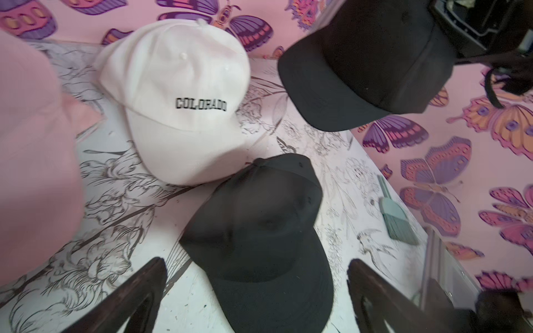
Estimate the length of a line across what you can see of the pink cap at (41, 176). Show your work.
Physical size ≈ 16.9 cm
Edges: (41, 53), (41, 264)
Size in the image = 264 - 53 = 211 px
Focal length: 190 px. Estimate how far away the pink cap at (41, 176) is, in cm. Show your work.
Depth = focal length * physical size / size in the image = 190 * 16.9 / 211 = 15.2 cm
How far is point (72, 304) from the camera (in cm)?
17.0
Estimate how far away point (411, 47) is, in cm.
22.1
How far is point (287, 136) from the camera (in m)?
0.46
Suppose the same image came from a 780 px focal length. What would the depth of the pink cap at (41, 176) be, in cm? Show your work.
Depth = focal length * physical size / size in the image = 780 * 16.9 / 211 = 62.5 cm
